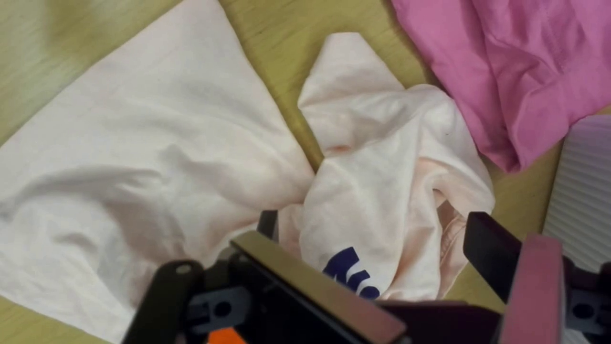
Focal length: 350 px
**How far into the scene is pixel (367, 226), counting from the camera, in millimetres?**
221 mm

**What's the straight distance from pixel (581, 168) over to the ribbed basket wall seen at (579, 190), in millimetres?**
15 mm

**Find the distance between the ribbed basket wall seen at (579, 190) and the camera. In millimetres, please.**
235 mm

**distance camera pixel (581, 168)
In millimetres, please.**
235 mm

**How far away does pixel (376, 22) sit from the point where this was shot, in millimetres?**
224 mm

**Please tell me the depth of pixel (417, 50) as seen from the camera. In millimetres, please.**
231 mm

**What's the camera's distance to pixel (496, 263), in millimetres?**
137 mm

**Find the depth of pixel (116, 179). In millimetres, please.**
238 mm

